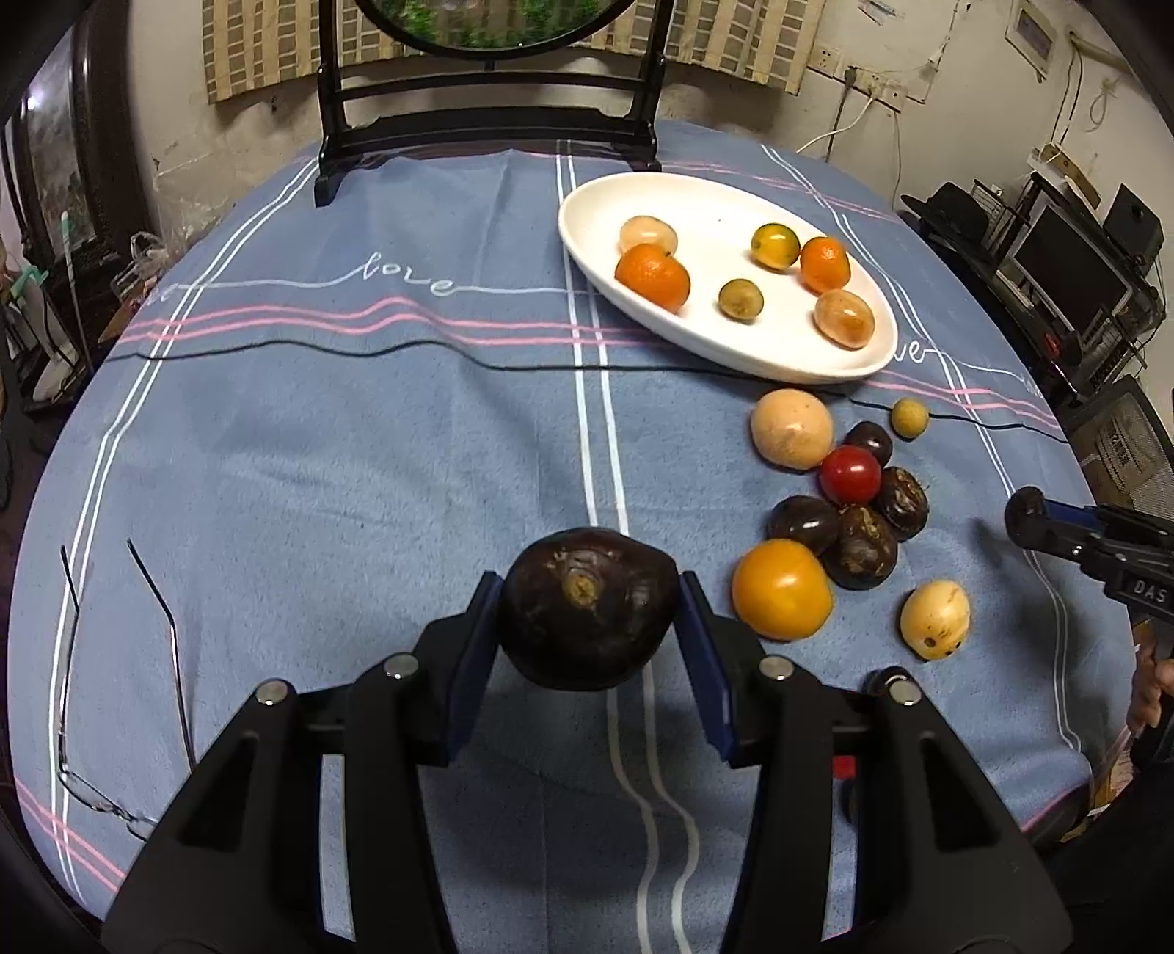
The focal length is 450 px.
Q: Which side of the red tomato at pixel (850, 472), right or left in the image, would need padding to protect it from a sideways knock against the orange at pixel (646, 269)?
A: left
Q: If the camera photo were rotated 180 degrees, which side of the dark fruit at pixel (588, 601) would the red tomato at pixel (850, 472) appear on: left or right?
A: left
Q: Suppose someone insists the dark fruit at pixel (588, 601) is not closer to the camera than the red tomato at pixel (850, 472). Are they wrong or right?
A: wrong
